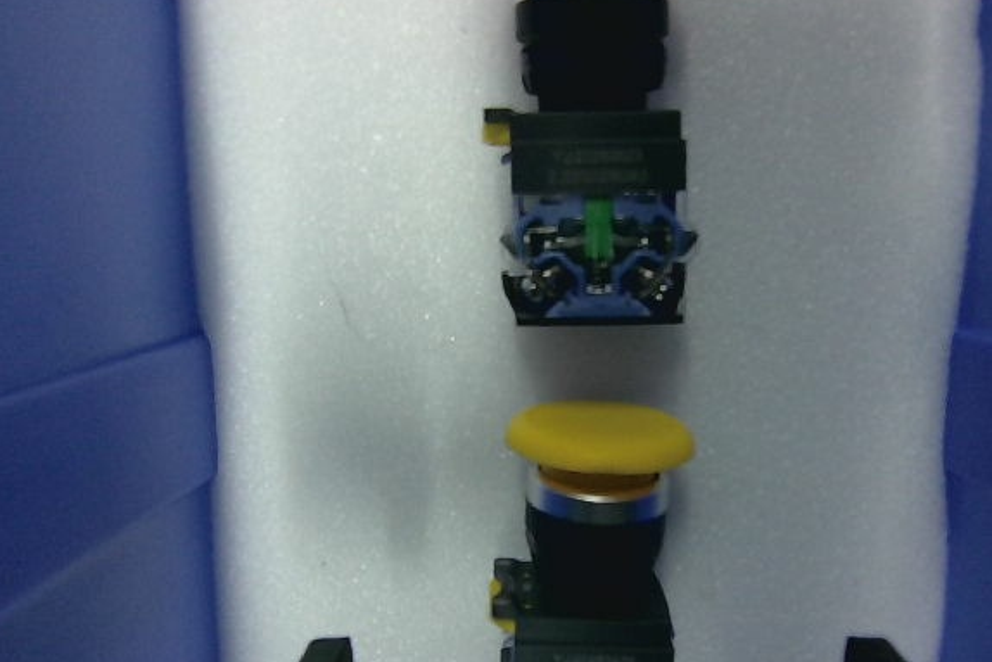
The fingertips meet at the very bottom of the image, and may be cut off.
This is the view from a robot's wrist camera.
(1) Can you confirm the jaws are lined up with the yellow button at (x=576, y=436) to within 0.024 metres?
Solution: no
(2) Estimate the distance between the camera and the yellow button at (x=576, y=436). In m, please. A rough figure will do. Answer in a sentence.
Solution: The camera depth at the yellow button at (x=576, y=436) is 0.16 metres.
